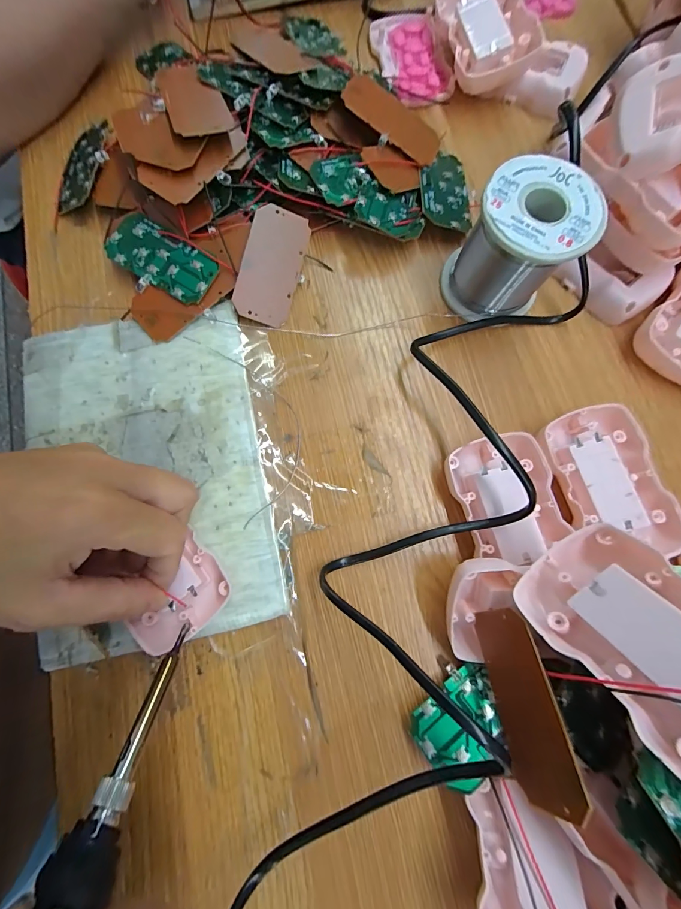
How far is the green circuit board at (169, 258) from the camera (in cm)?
23.9
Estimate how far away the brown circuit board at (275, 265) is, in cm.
24.0
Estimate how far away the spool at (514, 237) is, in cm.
21.6
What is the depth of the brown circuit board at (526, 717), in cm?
16.1
